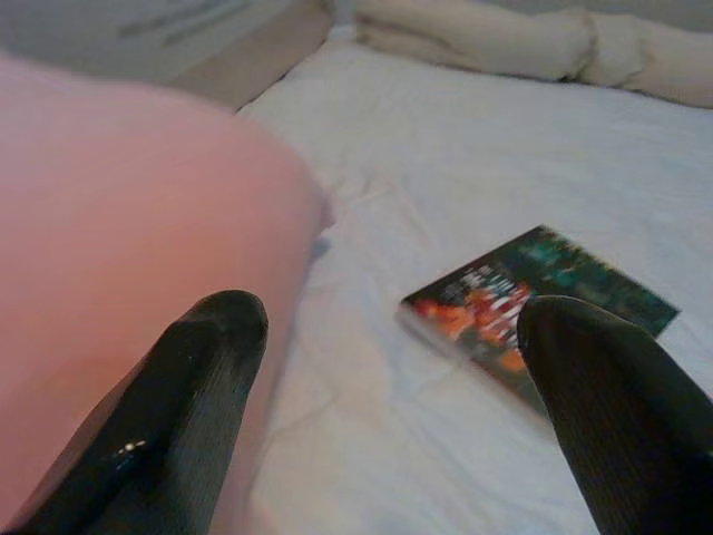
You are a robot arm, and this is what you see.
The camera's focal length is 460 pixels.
Going by depth from the camera, is the pillow at [121, 223] the nearer one relative to point [646, 68]? yes
What's the depth of point [619, 395] in this frame? Use a full sentence. Point [619, 395] appears at a camera distance of 2.7 inches.
How much farther into the scene does the book at [501, 294] lie than point [365, 434]? Use a full sentence. Seen from the camera, the book at [501, 294] lies further off than point [365, 434] by about 4.2 inches.
How far away from the viewer does point [339, 479] sit? Use a full sentence. The distance from the camera to point [339, 479] is 9.6 inches.
Along the viewing direction, how far away is point [445, 281]? Use a full sentence. The camera sees point [445, 281] at a depth of 14.9 inches.
Give the 3D distance separating the pillow at [121, 223] and the book at [501, 294]. Use a full sentence. The estimated distance from the book at [501, 294] to the pillow at [121, 223] is 11.3 inches.
